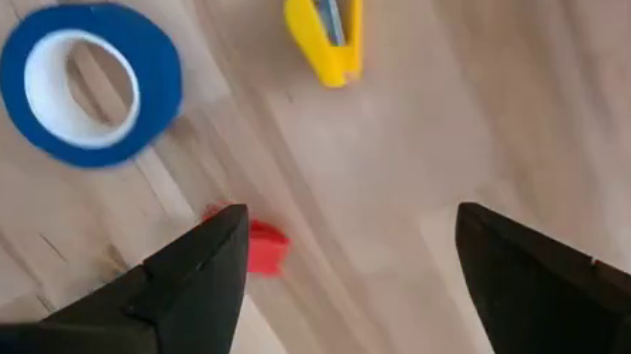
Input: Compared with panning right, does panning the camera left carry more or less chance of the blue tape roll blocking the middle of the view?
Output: more
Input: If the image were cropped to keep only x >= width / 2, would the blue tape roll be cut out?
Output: yes
